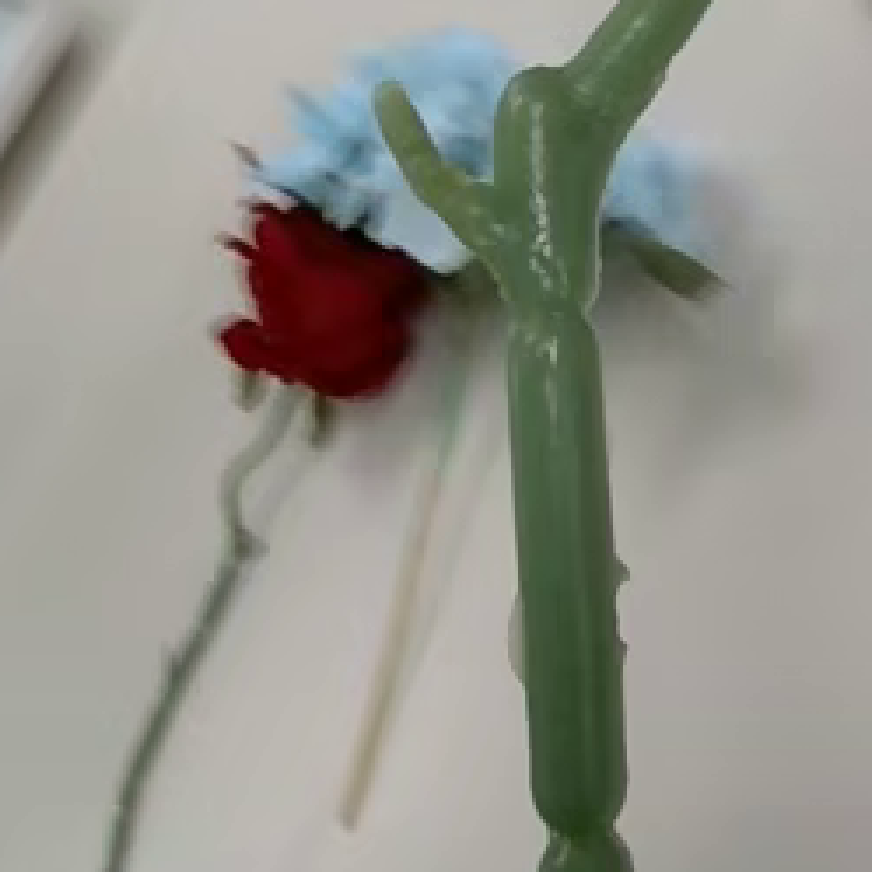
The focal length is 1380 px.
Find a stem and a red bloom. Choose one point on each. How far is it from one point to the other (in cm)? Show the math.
Stem: pixel (236, 548), depth ≈ 57.5 cm
Red bloom: pixel (316, 306), depth ≈ 52.7 cm
Offset across the image ≈ 10.8 cm
Depth offset = 57.5 - 52.7 = 4.8 cm
Straight-line distance = sqrt(offset across the image^2 + depth offset^2) = sqrt(10.8^2 + 4.8^2) = 11.8 cm
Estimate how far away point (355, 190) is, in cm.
46.5
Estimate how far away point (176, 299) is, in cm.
66.6
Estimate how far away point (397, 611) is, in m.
0.513
